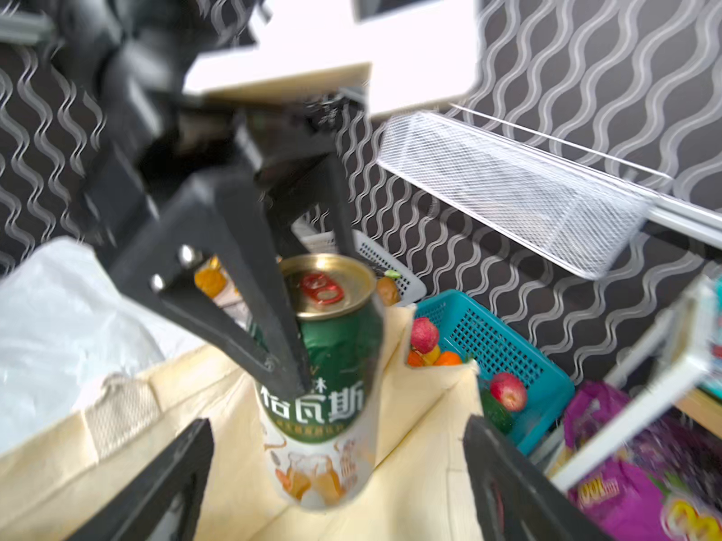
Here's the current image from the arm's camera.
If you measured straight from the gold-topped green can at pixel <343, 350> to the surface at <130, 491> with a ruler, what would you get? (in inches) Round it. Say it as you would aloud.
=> Three inches.
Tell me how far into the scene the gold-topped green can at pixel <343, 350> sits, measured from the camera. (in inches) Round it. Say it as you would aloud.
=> Five inches.
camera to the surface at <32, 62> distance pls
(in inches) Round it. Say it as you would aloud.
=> Eighteen inches.
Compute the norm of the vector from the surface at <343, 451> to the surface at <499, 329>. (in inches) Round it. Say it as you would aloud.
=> Twenty-two inches.
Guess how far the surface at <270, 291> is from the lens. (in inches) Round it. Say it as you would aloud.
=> Four inches.
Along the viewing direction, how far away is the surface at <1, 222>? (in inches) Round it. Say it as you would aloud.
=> Twenty inches.
